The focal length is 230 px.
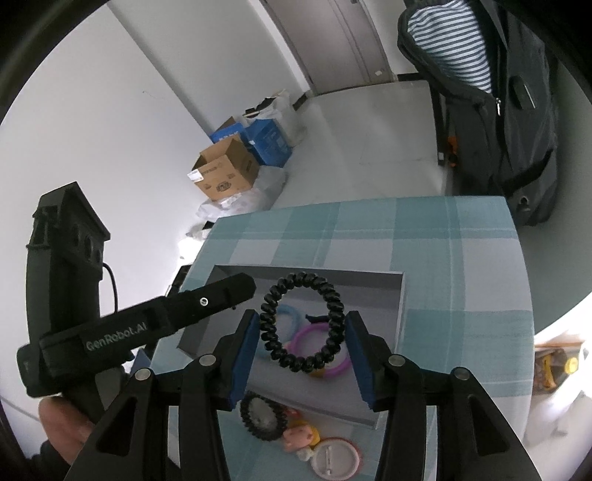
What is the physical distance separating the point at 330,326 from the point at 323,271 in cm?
5.5

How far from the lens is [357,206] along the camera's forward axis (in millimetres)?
271

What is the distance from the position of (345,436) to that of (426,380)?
11.9 centimetres

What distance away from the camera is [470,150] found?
9.02 inches

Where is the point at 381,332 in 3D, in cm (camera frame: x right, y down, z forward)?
(6.5, 6.2, 17.2)

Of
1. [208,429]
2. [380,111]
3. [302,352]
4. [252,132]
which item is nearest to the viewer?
[208,429]

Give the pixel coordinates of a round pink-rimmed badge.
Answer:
(335, 463)

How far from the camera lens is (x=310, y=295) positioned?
217 millimetres

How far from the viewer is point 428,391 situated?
0.060 meters

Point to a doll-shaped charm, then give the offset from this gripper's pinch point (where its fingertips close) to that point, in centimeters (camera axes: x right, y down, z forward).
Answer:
(302, 436), offset (-0.1, 10.0, 0.4)

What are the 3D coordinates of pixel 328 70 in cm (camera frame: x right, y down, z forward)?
(25.8, -180.1, 165.8)

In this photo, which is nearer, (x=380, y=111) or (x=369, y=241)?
(x=369, y=241)

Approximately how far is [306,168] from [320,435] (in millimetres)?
1180

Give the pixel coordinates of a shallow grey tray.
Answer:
(396,317)

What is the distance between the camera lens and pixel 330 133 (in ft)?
4.243

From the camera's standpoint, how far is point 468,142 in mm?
223

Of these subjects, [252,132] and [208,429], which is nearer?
[208,429]

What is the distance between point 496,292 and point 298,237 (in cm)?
22.9

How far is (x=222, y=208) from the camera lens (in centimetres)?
100.6

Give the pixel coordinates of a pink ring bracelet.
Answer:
[342, 363]

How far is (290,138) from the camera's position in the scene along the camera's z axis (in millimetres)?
1293

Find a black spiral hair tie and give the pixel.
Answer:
(302, 320)
